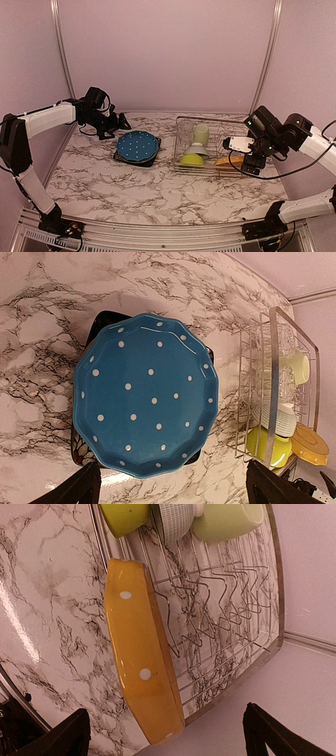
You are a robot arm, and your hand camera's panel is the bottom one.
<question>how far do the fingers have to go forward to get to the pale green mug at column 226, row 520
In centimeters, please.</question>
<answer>18.9 cm.</answer>
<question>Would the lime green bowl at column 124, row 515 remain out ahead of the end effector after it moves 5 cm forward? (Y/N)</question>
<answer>Y.</answer>
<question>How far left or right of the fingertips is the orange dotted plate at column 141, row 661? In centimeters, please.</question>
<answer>Left: 1.4 cm.</answer>
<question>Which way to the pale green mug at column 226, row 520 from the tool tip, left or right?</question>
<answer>Right.</answer>
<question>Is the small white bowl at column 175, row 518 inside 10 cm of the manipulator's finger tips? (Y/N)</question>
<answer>N.</answer>
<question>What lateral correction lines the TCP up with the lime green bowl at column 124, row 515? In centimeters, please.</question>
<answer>Left: 3.9 cm.</answer>
